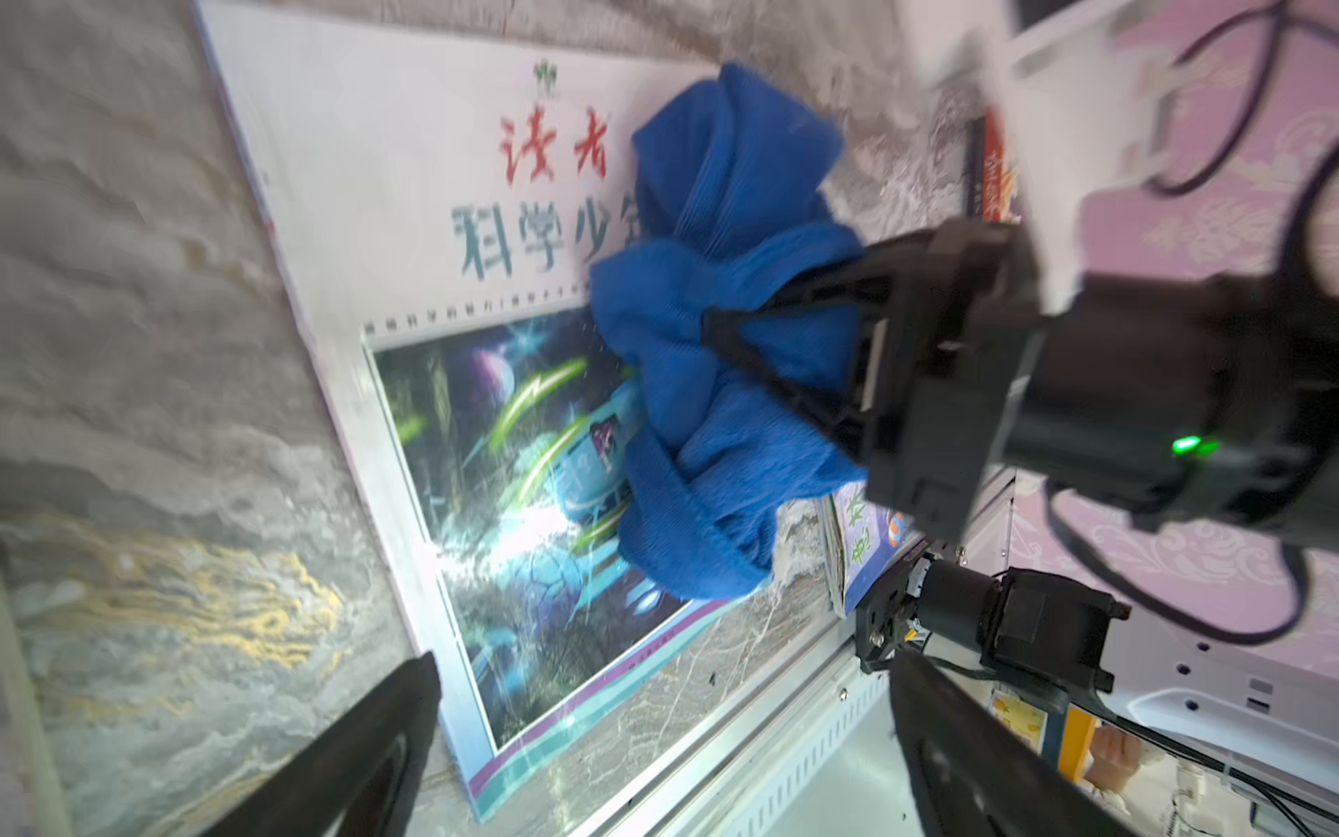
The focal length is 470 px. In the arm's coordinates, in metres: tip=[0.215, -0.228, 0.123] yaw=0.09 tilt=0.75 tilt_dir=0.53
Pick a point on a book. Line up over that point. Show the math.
Book: at (439, 161)
Going straight down, the gripper lands at: (477, 511)
Error right in the image ≈ -0.005 m
Error up in the image ≈ 0.116 m
Image right, in the arm's axes = (cos(yaw), sin(yaw)) = (cos(0.09), sin(0.09)) = (0.996, 0.090)
Image up, in the arm's axes = (-sin(yaw), cos(yaw)) = (-0.090, 0.996)
Move = error right × image right + error up × image up = -0.005 × (0.996, 0.090) + 0.116 × (-0.090, 0.996) = (-0.015, 0.115) m
Target = tip + move = (0.215, -0.228) + (-0.015, 0.115) = (0.200, -0.113) m
Length of the move = √((-0.015)² + 0.115²) = 0.116 m
Lined up to begin with (within 0.02 m)? 0.116 ≥ 0.02, so no
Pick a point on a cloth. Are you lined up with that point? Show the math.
Cloth: at (736, 152)
Going straight down, the gripper lands at: (477, 511)
Error right in the image ≈ 0.083 m
Error up in the image ≈ 0.123 m
Image right, in the arm's axes = (cos(yaw), sin(yaw)) = (cos(0.09), sin(0.09)) = (0.996, 0.090)
Image up, in the arm's axes = (-sin(yaw), cos(yaw)) = (-0.090, 0.996)
Move = error right × image right + error up × image up = 0.083 × (0.996, 0.090) + 0.123 × (-0.090, 0.996) = (0.072, 0.130) m
Target = tip + move = (0.215, -0.228) + (0.072, 0.130) = (0.287, -0.098) m
Length of the move = √(0.072² + 0.130²) = 0.149 m
Lined up (within 0.02 m)? 0.149 ≥ 0.02, so no
